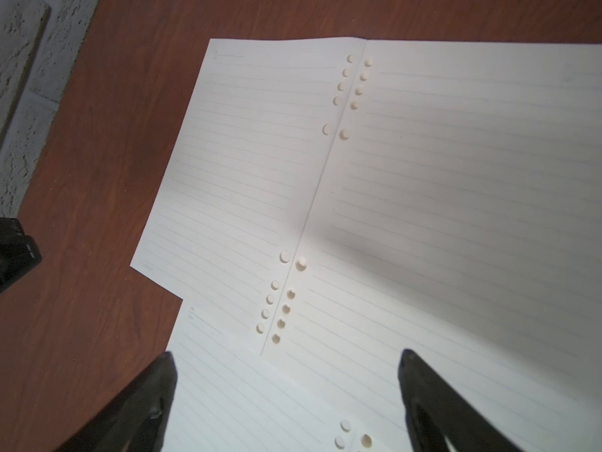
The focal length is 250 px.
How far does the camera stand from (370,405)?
0.145 meters

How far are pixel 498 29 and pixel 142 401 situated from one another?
9.13 inches

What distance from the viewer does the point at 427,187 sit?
14.9 cm

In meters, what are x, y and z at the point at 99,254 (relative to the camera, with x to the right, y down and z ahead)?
(-0.204, 0.026, 0.249)

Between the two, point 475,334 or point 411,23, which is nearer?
point 475,334

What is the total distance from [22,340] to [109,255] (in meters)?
0.169

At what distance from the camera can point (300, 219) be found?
17.5 centimetres

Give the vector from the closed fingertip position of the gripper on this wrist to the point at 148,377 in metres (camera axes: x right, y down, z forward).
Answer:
(-0.045, -0.006, -0.017)

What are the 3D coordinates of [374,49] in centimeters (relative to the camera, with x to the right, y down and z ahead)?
(4.9, -11.0, 17.1)

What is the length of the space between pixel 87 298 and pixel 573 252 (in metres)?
0.370

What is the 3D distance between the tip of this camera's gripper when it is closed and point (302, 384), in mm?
78

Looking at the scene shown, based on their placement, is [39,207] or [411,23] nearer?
[411,23]

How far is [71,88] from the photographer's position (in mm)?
316

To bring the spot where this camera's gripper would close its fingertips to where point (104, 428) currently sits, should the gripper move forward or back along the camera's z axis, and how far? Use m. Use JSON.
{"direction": "back", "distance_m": 0.035}

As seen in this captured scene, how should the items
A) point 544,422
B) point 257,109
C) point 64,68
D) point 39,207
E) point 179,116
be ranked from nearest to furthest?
point 544,422 < point 257,109 < point 179,116 < point 39,207 < point 64,68

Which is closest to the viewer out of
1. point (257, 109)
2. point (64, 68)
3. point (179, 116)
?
point (257, 109)

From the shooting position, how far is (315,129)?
179mm

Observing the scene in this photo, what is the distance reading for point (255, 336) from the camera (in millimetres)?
176

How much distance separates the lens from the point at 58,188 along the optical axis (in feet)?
0.967

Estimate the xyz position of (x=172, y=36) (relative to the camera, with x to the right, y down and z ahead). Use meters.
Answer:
(-0.131, -0.180, 0.251)

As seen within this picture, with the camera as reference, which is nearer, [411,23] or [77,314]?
[411,23]

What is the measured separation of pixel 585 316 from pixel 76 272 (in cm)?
39.3

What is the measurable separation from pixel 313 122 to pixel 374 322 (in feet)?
0.424

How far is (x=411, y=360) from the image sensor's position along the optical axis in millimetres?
89

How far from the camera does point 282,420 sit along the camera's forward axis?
162 mm

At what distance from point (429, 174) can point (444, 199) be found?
0.016 meters

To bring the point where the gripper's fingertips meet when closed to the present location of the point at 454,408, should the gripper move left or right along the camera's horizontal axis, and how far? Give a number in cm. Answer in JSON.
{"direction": "right", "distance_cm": 4.3}
